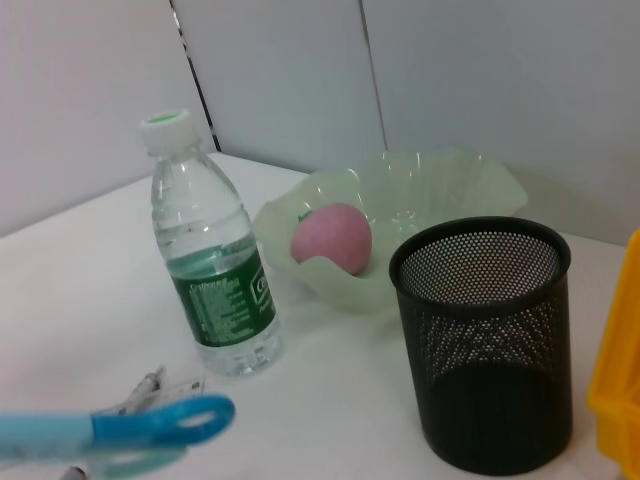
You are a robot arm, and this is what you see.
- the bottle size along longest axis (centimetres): 18
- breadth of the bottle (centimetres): 6
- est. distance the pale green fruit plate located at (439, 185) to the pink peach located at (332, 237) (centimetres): 13
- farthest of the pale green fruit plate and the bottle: pale green fruit plate
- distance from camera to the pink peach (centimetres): 46
